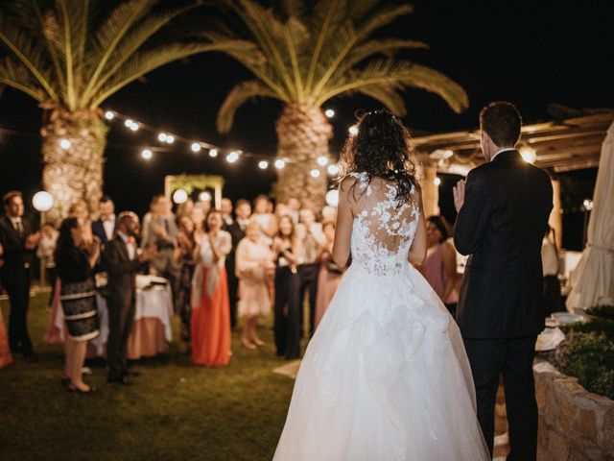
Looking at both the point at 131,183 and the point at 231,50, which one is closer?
the point at 231,50

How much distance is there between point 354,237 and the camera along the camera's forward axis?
3.00 m

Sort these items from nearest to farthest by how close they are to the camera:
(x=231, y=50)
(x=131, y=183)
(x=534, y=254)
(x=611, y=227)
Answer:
(x=534, y=254) < (x=611, y=227) < (x=231, y=50) < (x=131, y=183)

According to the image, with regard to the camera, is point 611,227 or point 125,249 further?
point 125,249

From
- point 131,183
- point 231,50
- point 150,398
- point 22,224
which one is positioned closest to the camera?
point 150,398

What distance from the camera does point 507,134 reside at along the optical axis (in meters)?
2.98

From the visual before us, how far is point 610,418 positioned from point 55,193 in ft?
33.3

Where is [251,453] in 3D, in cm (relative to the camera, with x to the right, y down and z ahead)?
(-41, 167, 421)

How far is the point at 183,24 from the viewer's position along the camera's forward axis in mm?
11180

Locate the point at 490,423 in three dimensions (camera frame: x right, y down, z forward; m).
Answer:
(0.99, 1.03, 3.03)

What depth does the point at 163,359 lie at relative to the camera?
714cm

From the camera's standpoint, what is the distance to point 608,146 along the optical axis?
15.9ft

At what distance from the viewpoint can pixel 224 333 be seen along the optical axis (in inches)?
270

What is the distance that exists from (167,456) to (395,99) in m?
10.4

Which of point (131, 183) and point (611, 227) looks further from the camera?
point (131, 183)

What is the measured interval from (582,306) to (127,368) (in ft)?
15.8

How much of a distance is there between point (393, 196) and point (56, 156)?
9209mm

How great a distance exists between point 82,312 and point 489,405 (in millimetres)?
4160

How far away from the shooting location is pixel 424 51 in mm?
14281

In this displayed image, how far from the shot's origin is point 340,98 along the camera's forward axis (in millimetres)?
12789

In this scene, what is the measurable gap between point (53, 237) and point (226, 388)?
6.97 meters

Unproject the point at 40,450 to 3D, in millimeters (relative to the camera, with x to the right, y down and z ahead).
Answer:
(-2012, 1664, 4262)

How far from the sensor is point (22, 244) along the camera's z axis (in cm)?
719
